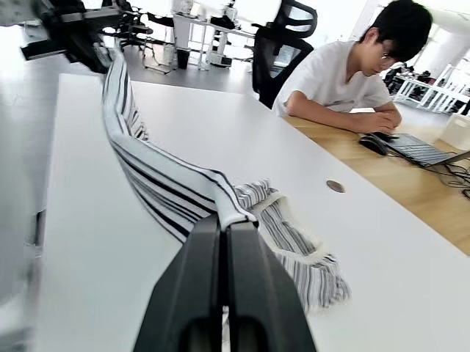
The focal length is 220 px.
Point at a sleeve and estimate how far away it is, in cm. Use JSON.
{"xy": [377, 97], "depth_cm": 92.1}
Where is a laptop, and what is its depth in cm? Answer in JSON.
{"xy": [412, 148], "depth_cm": 79.8}
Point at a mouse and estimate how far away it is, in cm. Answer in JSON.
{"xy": [371, 142], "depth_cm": 73.8}
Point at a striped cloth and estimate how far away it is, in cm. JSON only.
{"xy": [178, 191], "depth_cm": 11.9}
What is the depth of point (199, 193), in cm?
11.1
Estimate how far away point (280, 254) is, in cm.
28.7
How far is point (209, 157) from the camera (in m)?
0.466
